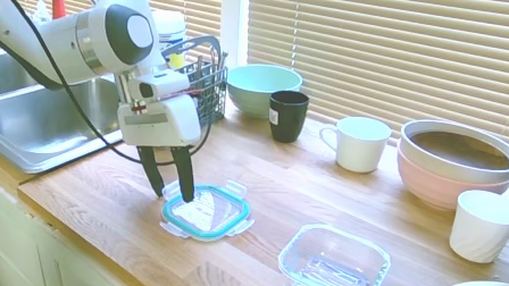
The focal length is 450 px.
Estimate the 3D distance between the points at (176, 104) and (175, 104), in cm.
0.2
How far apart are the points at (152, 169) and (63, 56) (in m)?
0.265
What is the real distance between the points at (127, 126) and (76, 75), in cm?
17.8
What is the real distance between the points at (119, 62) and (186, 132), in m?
0.140
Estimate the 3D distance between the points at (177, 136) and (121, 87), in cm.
12.7
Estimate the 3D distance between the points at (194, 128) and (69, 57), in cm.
20.4
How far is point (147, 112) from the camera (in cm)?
72.4
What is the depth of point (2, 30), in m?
0.548
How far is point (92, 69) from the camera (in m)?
0.620
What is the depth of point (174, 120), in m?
0.656
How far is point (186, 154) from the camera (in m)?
0.713
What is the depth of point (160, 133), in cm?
70.6
